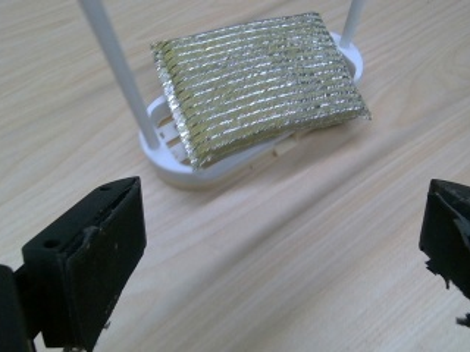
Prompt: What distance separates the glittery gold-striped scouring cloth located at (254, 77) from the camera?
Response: About 20.0 centimetres from the camera.

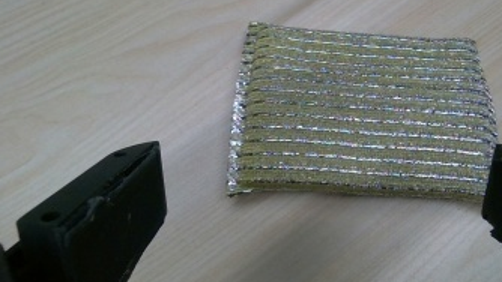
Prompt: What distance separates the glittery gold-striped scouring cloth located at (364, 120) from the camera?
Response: About 15.4 centimetres from the camera.

